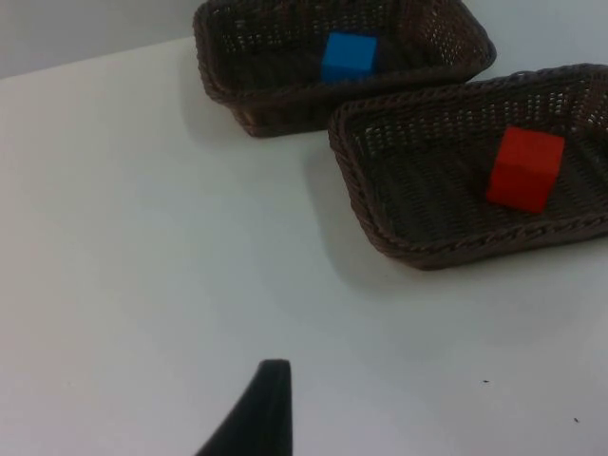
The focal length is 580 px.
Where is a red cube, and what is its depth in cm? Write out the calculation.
Location: (525, 166)
Endpoints: (515, 207), (535, 132)
Span in pixels = √((535 − 515)² + (207 − 132)²) = 78 px
Actual span ≈ 6.6 cm
Distance from the camera = focal length × actual span ÷ span in pixels = 580 × 6.6 ÷ 78 = 49.1 cm
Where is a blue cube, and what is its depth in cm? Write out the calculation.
Location: (350, 54)
Endpoints: (323, 56), (374, 62)
Span in pixels = √((374 − 323)² + (62 − 56)²) = 51 px
Actual span ≈ 5.1 cm
Distance from the camera = focal length × actual span ÷ span in pixels = 580 × 5.1 ÷ 51 = 58.0 cm
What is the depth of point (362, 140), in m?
0.549
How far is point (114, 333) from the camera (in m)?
0.456
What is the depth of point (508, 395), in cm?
41.6
